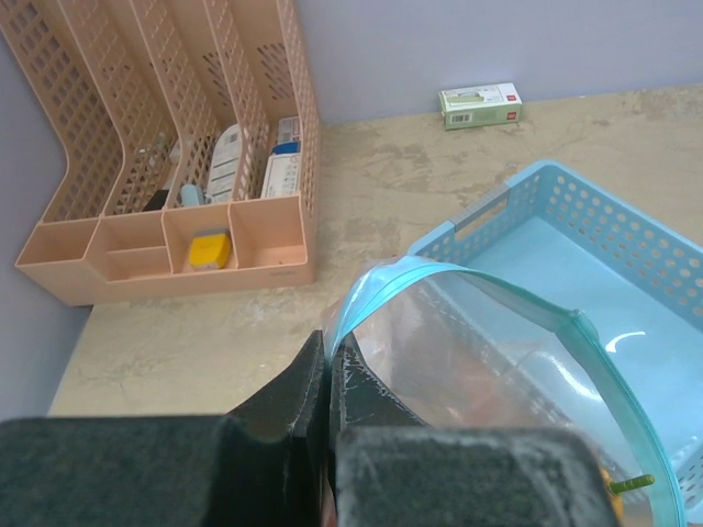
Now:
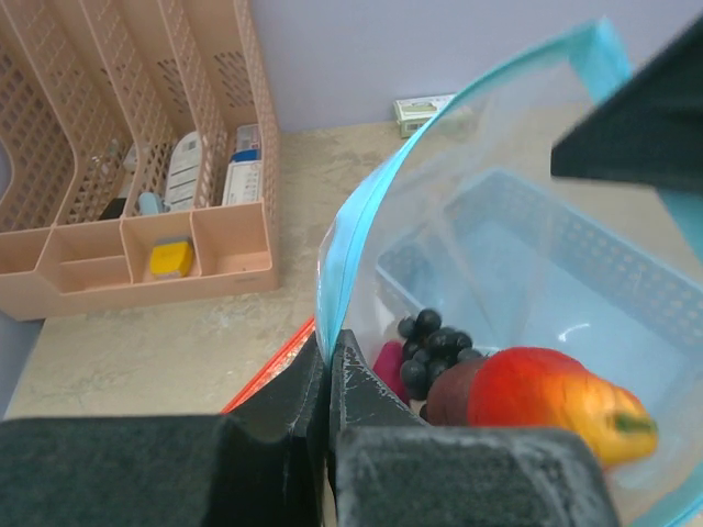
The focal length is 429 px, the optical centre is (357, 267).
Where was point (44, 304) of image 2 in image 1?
[92, 291]
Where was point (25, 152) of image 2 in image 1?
[80, 145]
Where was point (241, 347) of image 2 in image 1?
[274, 341]
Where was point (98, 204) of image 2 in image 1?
[144, 196]
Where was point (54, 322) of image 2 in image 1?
[101, 308]
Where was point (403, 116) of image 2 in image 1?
[448, 108]
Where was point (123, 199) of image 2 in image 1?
[166, 191]
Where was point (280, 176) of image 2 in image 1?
[320, 169]
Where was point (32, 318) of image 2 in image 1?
[81, 304]
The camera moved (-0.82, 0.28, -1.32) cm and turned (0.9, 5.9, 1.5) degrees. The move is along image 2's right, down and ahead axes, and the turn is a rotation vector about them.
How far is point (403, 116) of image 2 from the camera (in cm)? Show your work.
Same point in image 1: (448, 108)
Lens distortion: small
With the camera's turn undone = (448, 108) rotated by (-0.9, -5.9, -1.5) degrees = (398, 116)
Parallax in x = 398 - 403 = -5 px, too small to triangulate
Estimated depth ≈ 65.1 cm
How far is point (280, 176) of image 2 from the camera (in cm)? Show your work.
Same point in image 1: (320, 169)
Lens distortion: small
With the camera's turn undone = (320, 169) rotated by (-0.9, -5.9, -1.5) degrees = (273, 176)
Parallax in x = 273 - 280 = -7 px, too small to triangulate
Estimated depth ≈ 64.1 cm
